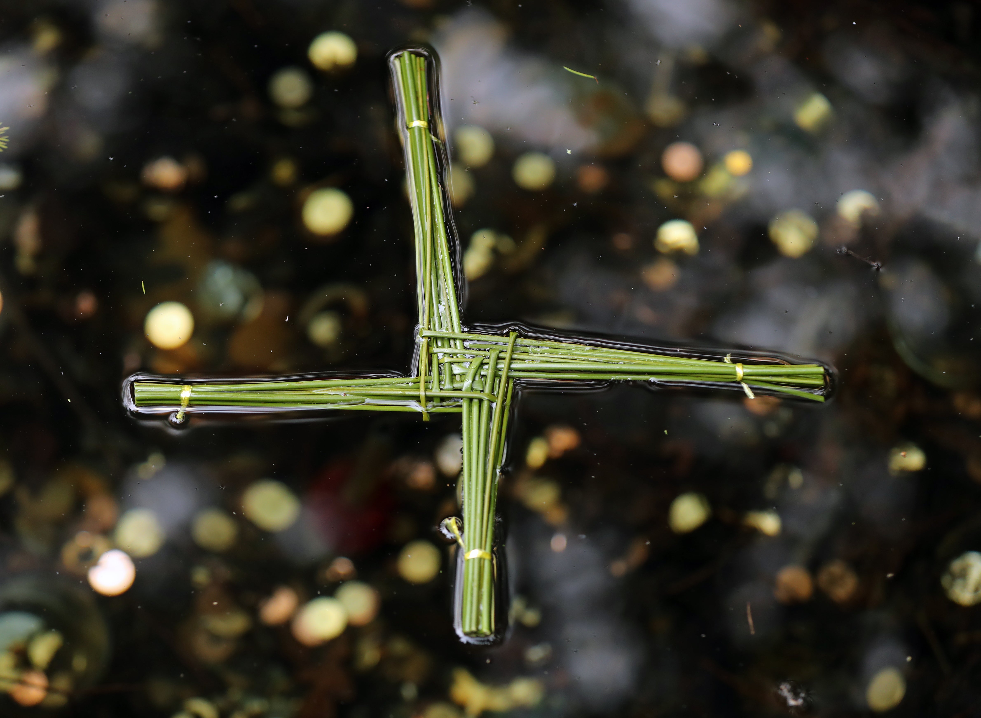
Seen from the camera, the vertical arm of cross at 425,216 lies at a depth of 35.8 cm.
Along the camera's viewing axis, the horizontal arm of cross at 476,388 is 34.8 cm out.
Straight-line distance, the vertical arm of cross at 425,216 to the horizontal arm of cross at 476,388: 6.6 cm.
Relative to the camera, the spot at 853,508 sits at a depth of 36.2 cm.
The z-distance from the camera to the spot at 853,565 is 36.1 cm.
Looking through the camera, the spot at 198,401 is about 34.9 cm away.
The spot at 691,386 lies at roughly 36.3 cm from the camera.
